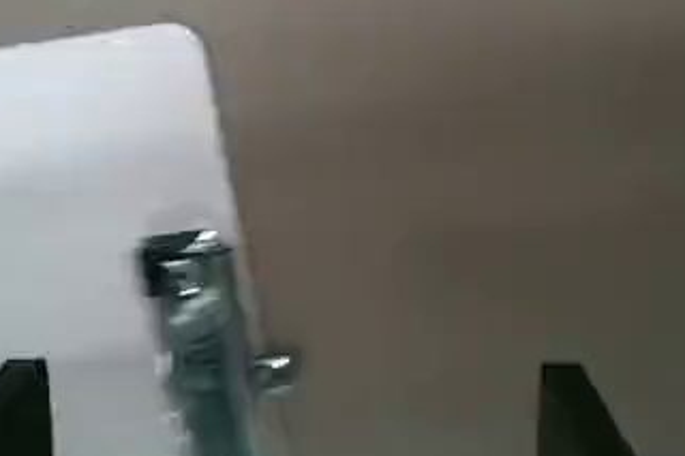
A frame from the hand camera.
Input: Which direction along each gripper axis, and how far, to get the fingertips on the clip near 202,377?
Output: 37 mm to the left, 46 mm down, 95 mm forward
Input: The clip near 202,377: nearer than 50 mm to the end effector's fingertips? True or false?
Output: False
